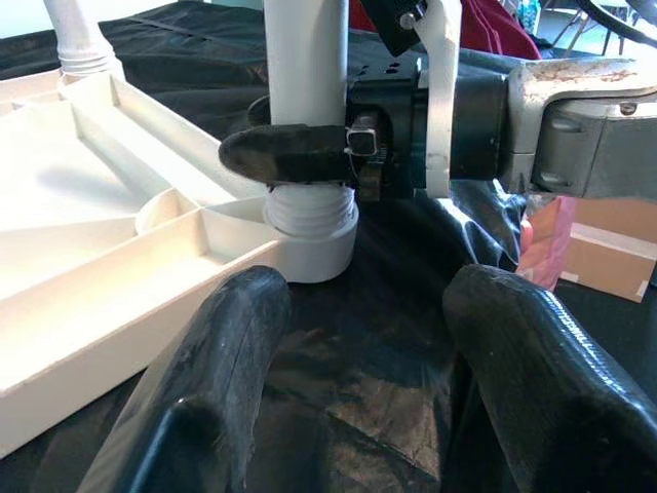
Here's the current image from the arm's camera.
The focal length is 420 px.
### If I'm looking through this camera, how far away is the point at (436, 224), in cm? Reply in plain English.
In camera coordinates, the point at (436, 224) has a depth of 24.1 cm.

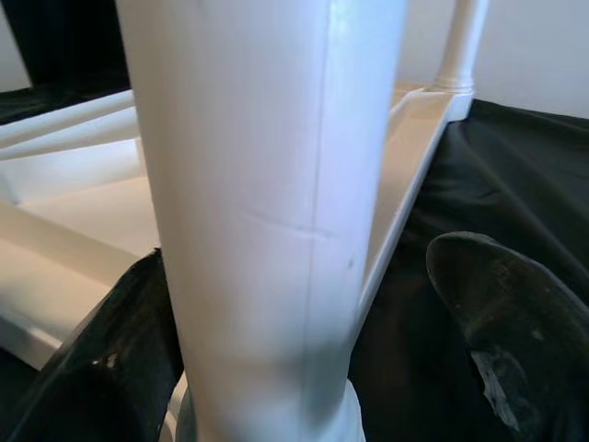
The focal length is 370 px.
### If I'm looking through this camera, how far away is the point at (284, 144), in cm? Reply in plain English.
In camera coordinates, the point at (284, 144) has a depth of 4.7 cm.

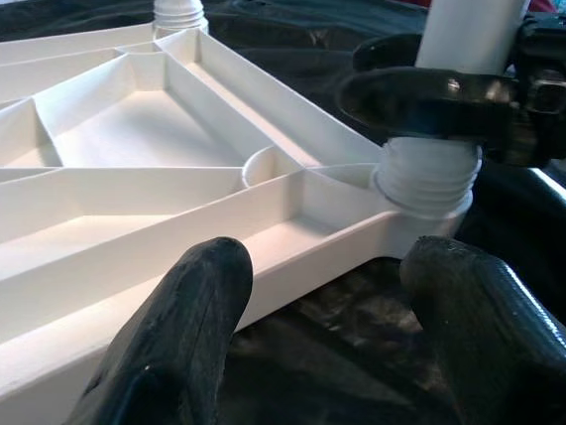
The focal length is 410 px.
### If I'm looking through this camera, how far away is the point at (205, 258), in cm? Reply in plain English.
In camera coordinates, the point at (205, 258) has a depth of 8.1 cm.

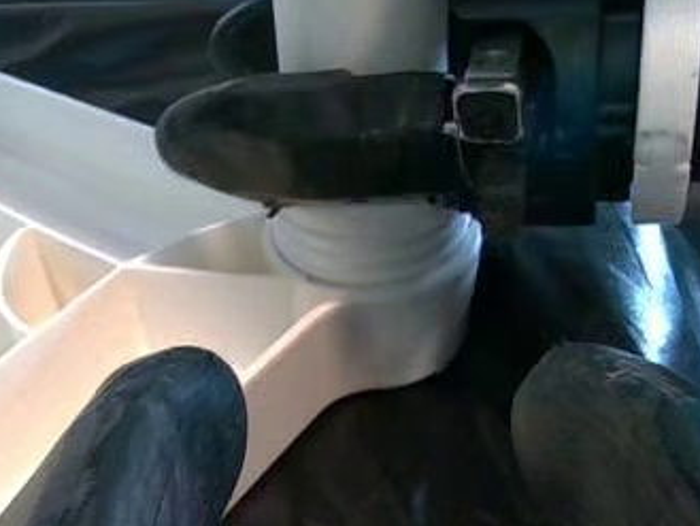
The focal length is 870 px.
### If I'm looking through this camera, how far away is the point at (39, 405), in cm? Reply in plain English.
In camera coordinates, the point at (39, 405) has a depth of 17.6 cm.

